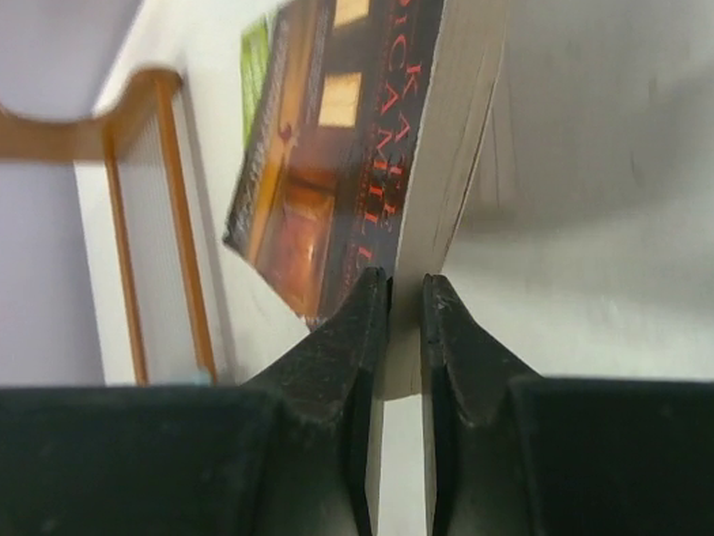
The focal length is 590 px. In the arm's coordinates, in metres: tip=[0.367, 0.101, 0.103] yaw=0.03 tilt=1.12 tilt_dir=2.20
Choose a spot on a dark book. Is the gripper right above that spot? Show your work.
Dark book: pixel (374, 80)
Going straight down, the gripper lands at: (613, 256)
Gap right in the picture ~ -0.015 m
Gap up in the picture ~ 0.053 m
Picture right, in the arm's axes = (cos(yaw), sin(yaw)) = (cos(0.03), sin(0.03)) = (1.000, 0.030)
Picture up, in the arm's axes = (-sin(yaw), cos(yaw)) = (-0.030, 1.000)
Move = gap right * picture right + gap up * picture up = -0.015 * (1.000, 0.030) + 0.053 * (-0.030, 1.000) = (-0.017, 0.053) m
Target = tip + move = (0.367, 0.101) + (-0.017, 0.053) = (0.350, 0.154) m
Distance to move = sqrt((-0.017)**2 + 0.053**2) = 0.056 m
Lined up (within 0.02 m)? 0.056 >= 0.02, so no
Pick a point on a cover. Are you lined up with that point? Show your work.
Cover: pixel (346, 40)
Going straight down, the gripper lands at: (613, 256)
Gap right in the picture ~ -0.039 m
Gap up in the picture ~ 0.070 m
Picture right, in the arm's axes = (cos(yaw), sin(yaw)) = (cos(0.03), sin(0.03)) = (1.000, 0.030)
Picture up, in the arm's axes = (-sin(yaw), cos(yaw)) = (-0.030, 1.000)
Move = gap right * picture right + gap up * picture up = -0.039 * (1.000, 0.030) + 0.070 * (-0.030, 1.000) = (-0.041, 0.069) m
Target = tip + move = (0.367, 0.101) + (-0.041, 0.069) = (0.326, 0.170) m
Distance to move = sqrt((-0.041)**2 + 0.069**2) = 0.080 m
Lined up (within 0.02 m)? 0.080 >= 0.02, so no
